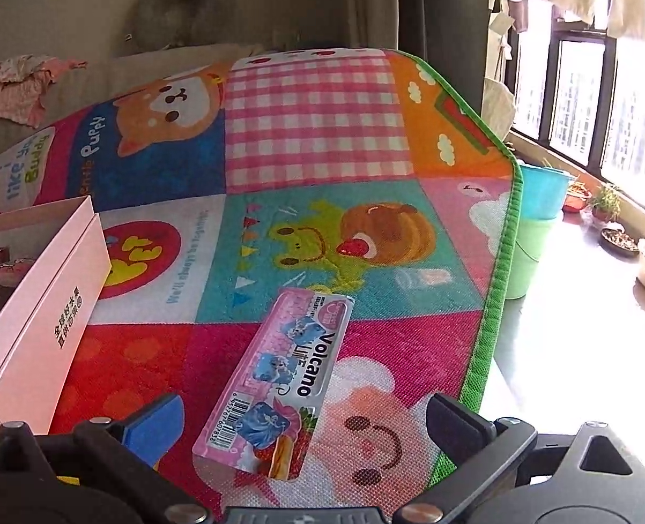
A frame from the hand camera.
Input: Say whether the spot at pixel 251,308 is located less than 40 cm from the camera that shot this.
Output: yes
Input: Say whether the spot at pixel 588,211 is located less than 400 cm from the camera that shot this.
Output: yes
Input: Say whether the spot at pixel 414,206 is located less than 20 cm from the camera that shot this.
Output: no
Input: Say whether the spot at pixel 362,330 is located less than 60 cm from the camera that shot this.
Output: yes
